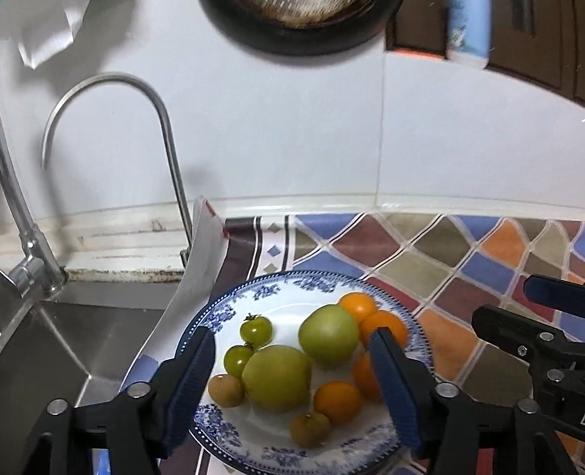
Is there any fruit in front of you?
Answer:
Yes, there are several pieces of fruit in front of you.
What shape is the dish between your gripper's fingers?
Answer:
The dish is round.
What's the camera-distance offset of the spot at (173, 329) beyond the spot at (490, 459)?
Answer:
109 millimetres
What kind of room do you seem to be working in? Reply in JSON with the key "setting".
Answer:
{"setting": "kitchen"}
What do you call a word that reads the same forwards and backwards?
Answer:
It is called a palindrome.
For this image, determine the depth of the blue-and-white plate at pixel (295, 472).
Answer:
147 millimetres
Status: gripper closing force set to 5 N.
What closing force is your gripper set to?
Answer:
The gripper's closing force is set to 5 N.
